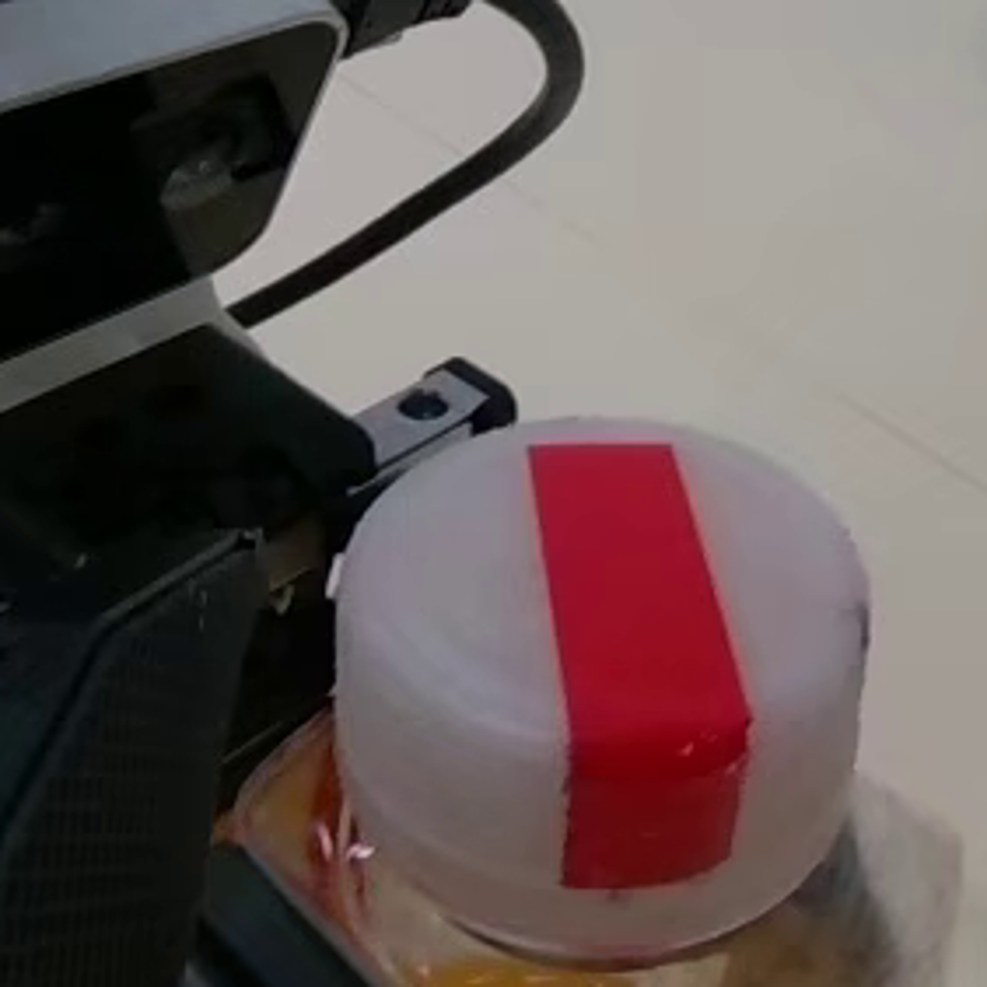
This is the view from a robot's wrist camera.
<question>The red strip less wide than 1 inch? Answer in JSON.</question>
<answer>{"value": true}</answer>
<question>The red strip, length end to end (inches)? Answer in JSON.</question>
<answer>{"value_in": 1.3}</answer>
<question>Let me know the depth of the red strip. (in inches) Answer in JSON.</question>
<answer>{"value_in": 3.6}</answer>
